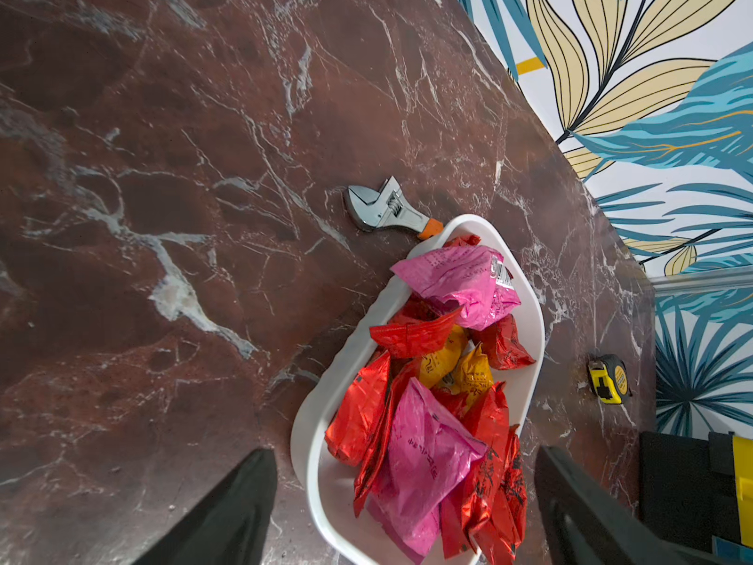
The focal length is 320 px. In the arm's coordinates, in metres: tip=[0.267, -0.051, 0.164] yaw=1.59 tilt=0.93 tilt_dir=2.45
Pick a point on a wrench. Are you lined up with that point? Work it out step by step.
Wrench: pixel (384, 209)
Going straight down, the gripper lands at: (253, 399)
Gap right in the picture ≈ 0.090 m
Gap up in the picture ≈ 0.140 m
Picture right, in the arm's axes = (cos(yaw), sin(yaw)) = (cos(1.59), sin(1.59)) = (-0.019, 1.000)
Picture up, in the arm's axes = (-sin(yaw), cos(yaw)) = (-1.000, -0.019)
Move = gap right · picture right + gap up · picture up = 0.090 · (-0.019, 1.000) + 0.140 · (-1.000, -0.019) = (-0.142, 0.087) m
New position = tip + move = (0.267, -0.051) + (-0.142, 0.087) = (0.125, 0.036) m
Distance to move = √((-0.142)² + 0.087²) = 0.167 m
Lined up (within 0.02 m)? 0.167 ≥ 0.02, so no
